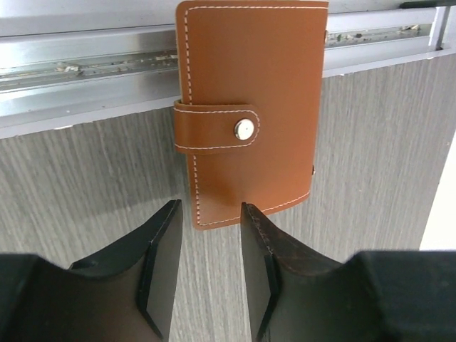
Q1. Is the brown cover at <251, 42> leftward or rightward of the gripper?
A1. right

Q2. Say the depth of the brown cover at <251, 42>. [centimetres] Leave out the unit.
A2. 12.9

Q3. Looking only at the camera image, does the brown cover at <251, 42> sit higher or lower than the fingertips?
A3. higher

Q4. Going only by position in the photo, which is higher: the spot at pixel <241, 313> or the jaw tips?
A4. the jaw tips

